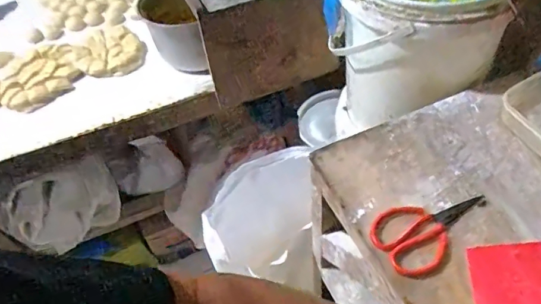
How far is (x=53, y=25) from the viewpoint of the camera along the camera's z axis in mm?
1372

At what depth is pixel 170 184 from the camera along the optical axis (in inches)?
58.97

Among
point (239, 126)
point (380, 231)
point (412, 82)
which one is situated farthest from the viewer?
point (239, 126)

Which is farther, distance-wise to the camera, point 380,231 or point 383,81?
point 383,81

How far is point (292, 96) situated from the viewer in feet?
4.008

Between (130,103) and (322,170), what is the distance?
61.6 centimetres

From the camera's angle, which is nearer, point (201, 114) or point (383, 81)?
point (383, 81)

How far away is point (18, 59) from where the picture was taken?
118.6 cm

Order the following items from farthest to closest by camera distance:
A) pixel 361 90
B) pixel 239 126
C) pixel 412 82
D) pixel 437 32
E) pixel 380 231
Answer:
pixel 239 126
pixel 361 90
pixel 412 82
pixel 437 32
pixel 380 231

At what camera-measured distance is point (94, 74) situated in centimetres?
114.4

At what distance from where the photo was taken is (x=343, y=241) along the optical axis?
0.827 meters

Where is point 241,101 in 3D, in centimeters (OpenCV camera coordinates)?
(-7.3, -12.8, 113.7)

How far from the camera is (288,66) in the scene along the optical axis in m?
1.121

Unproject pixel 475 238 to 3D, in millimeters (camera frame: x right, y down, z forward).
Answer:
(281, 119, 611)

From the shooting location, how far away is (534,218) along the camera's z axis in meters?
0.630

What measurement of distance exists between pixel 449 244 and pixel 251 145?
0.885 m

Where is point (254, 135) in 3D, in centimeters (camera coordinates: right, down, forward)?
(-4.8, -5.1, 139.6)

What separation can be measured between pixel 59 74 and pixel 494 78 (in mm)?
992

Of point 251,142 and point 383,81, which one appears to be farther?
point 251,142

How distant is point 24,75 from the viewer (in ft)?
3.798

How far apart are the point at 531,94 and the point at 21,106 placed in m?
1.104

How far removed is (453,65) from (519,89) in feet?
0.370

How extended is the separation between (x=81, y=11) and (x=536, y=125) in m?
1.200
